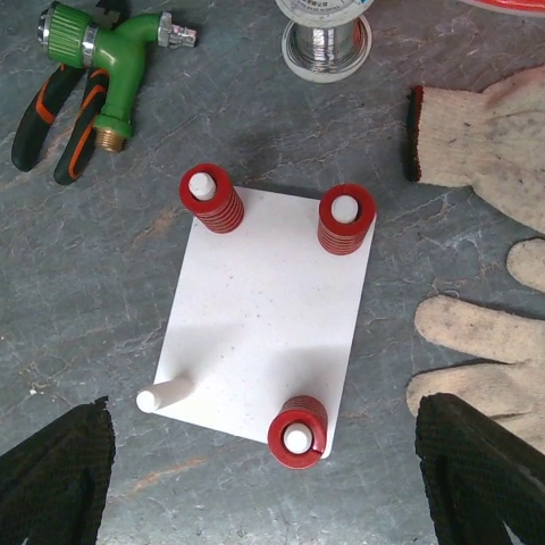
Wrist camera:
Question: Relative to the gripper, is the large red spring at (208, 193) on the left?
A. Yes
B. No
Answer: A

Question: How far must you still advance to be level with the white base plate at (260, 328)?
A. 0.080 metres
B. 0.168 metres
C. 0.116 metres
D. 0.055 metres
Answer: B

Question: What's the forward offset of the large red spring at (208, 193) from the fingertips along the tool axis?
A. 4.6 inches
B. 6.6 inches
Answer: B

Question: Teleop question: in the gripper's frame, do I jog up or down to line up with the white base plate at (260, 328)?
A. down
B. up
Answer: A

